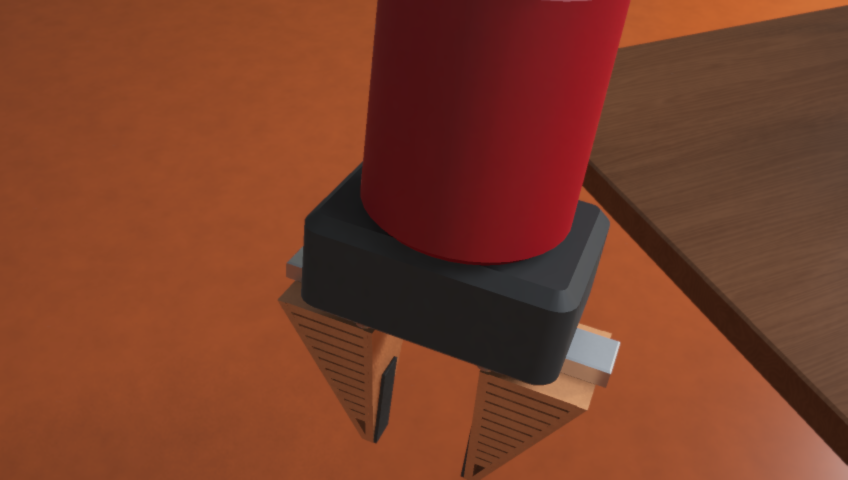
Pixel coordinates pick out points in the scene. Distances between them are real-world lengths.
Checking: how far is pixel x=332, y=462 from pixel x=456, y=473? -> roughly 0.2 m
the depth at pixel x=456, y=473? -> roughly 1.3 m
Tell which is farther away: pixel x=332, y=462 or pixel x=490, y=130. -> pixel x=332, y=462
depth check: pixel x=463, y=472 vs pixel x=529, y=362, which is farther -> pixel x=463, y=472
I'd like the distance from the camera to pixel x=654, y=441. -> roughly 1.4 m
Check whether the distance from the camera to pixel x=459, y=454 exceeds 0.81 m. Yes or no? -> yes
